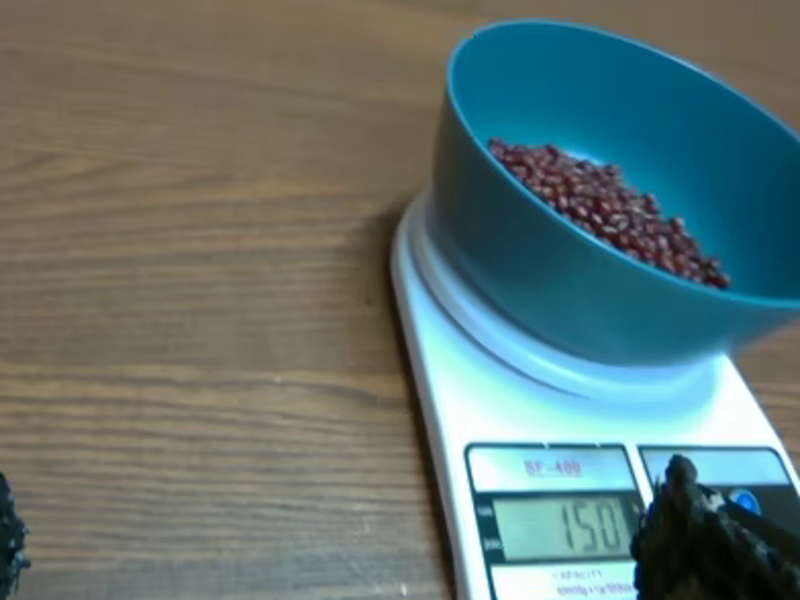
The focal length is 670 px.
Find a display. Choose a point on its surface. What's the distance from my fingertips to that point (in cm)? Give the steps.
Where the fingertips would meet: at (339, 512), depth: about 9.5 cm
Display: at (550, 527), depth: about 22.4 cm
Ahead = object depth - fingertip depth = 22.4 - 9.5 = 12.9 cm
Right of the fingertips: about 7.0 cm
Down from the fingertips: about 5.1 cm
Total distance = sqrt(ahead^2 + right^2 + down^2) = sqrt(12.9^2 + 7.0^2 + 5.1^2) = 15.5 cm
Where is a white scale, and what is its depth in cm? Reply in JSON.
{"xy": [558, 429], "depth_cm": 24.7}
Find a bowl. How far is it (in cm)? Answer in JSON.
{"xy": [554, 82], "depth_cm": 31.6}
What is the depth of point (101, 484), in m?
0.213
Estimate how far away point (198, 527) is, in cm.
21.2
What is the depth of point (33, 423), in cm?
22.1
